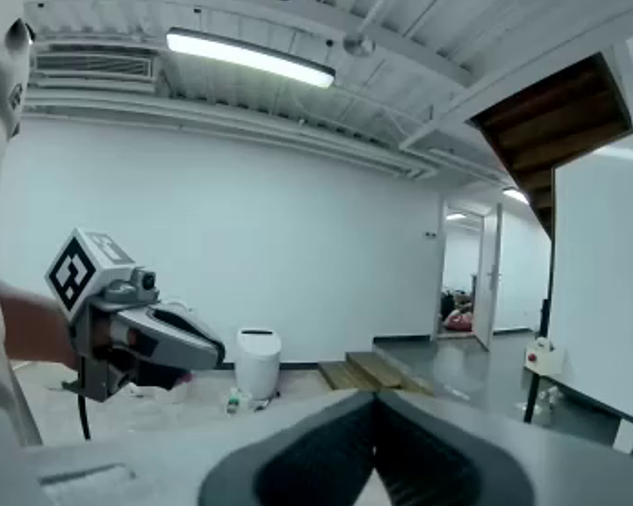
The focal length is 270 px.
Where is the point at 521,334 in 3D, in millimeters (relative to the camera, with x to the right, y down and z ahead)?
(3417, 1419, 3708)

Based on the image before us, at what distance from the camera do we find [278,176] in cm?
301.4

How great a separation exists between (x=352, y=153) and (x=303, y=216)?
892 mm

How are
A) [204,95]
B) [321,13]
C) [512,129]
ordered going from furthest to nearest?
1. [204,95]
2. [512,129]
3. [321,13]

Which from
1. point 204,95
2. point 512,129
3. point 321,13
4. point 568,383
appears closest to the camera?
point 568,383

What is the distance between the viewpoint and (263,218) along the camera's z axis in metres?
2.96

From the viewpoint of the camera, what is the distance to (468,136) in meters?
2.31

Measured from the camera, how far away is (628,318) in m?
0.46

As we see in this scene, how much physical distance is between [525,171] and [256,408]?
325.3cm

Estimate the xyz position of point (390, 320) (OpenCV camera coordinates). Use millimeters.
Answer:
(924, 859, 3319)

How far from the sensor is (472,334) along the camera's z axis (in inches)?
149.71

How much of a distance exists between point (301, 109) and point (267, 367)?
8.407 ft

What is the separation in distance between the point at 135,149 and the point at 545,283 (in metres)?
6.27

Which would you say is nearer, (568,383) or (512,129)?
(568,383)

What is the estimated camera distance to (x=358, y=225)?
323.4cm

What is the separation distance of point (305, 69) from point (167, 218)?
6.400 feet

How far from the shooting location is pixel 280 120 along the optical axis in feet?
8.48

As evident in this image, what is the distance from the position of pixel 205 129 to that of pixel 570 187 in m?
3.08

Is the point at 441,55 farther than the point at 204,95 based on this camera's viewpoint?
No

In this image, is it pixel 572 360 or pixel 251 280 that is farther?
pixel 251 280

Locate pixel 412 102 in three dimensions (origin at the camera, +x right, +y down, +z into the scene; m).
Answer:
(0.883, -1.486, 2.362)

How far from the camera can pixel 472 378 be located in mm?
2122

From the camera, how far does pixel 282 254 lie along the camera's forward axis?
3.00m
